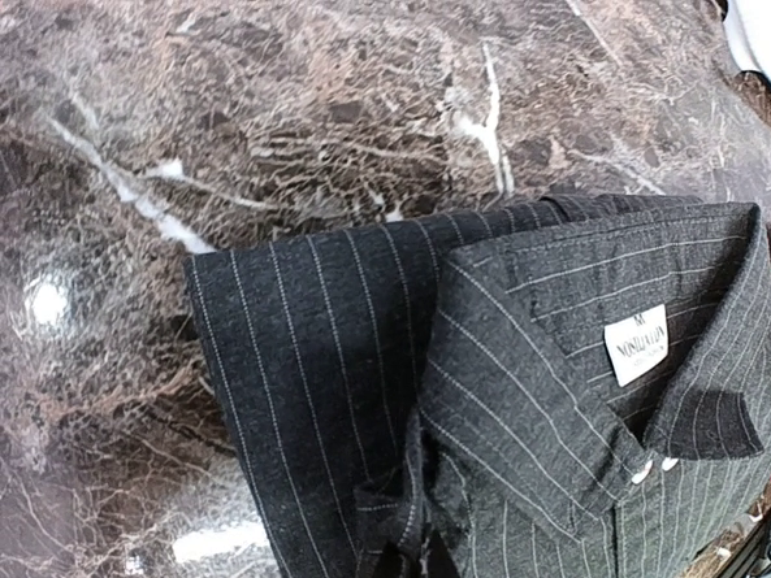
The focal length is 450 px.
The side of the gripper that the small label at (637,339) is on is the right.
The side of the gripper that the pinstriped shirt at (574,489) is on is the right.
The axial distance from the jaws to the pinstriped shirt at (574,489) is 3.8 cm.
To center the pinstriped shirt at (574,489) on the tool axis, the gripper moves 5.5 cm right and 2.4 cm down.
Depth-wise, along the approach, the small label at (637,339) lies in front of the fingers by 6.7 cm.
